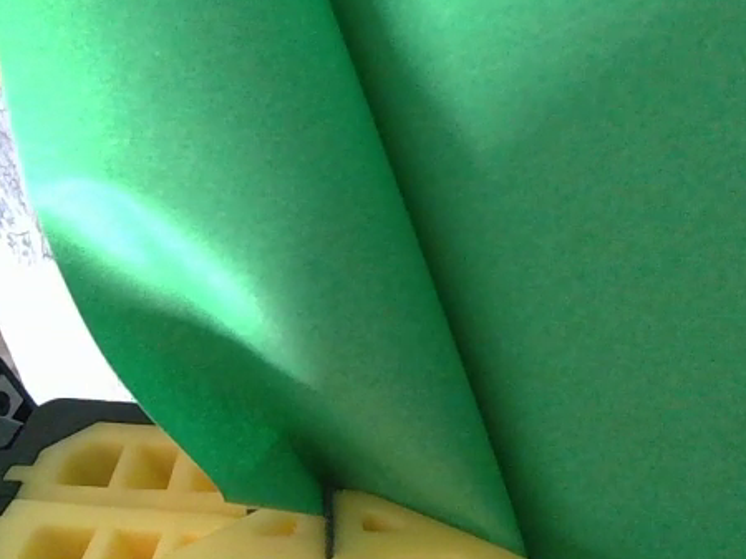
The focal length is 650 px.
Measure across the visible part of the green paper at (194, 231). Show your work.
Real span ≈ 3.7 cm
Opposite edges: (67, 278), (384, 162)
Span in the image = √((384 - 67)² + (278 - 162)²) = 338 px
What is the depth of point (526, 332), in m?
0.067
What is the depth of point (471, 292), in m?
0.071
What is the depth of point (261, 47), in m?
0.064
